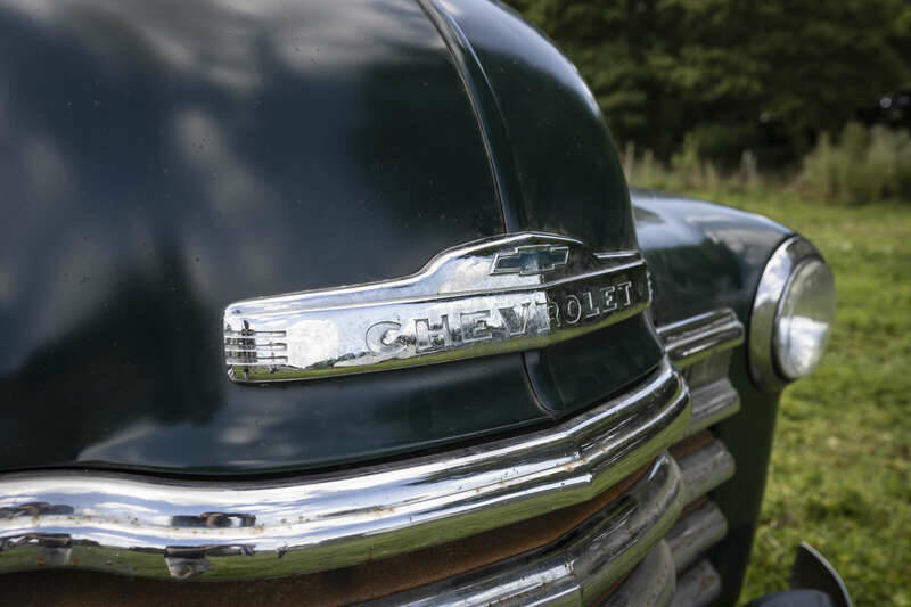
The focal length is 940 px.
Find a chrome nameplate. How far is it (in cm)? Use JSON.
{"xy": [436, 312], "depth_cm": 80.6}
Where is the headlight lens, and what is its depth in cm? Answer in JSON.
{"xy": [790, 314], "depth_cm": 124.1}
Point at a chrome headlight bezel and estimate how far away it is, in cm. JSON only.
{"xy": [772, 310], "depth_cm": 123.5}
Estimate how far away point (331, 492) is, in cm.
77.2
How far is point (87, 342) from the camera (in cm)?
76.7
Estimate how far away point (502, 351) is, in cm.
83.1
